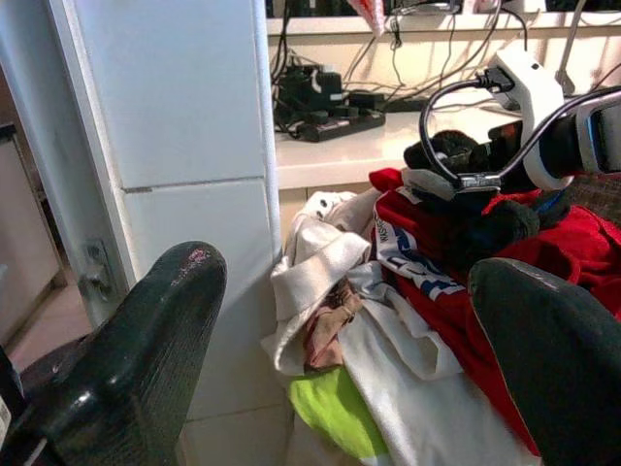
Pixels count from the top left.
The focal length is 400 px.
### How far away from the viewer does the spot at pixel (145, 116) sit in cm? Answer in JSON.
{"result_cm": 31}

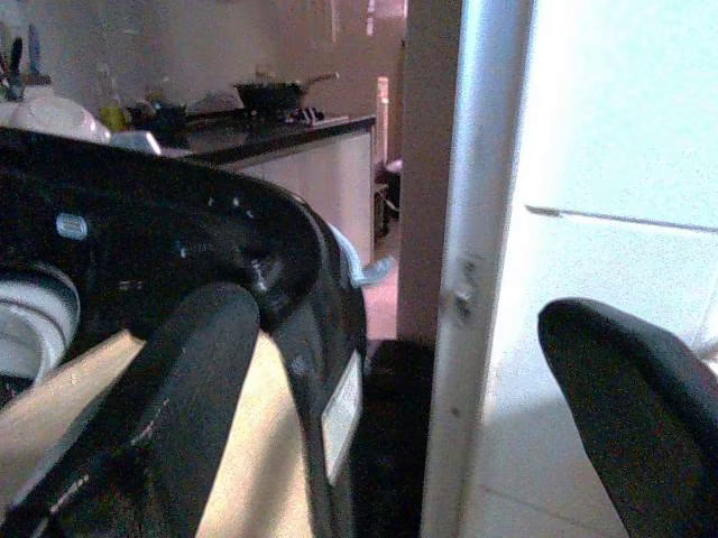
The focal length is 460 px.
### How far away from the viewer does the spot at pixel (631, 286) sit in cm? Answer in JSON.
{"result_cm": 30}

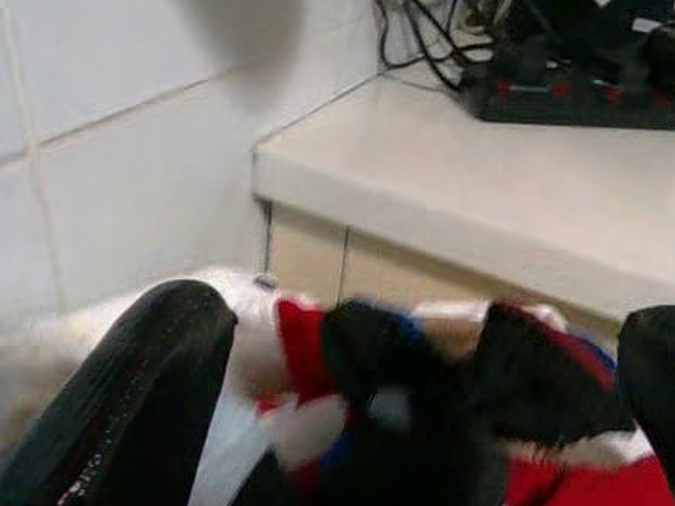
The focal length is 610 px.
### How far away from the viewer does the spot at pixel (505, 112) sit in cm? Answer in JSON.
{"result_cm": 48}

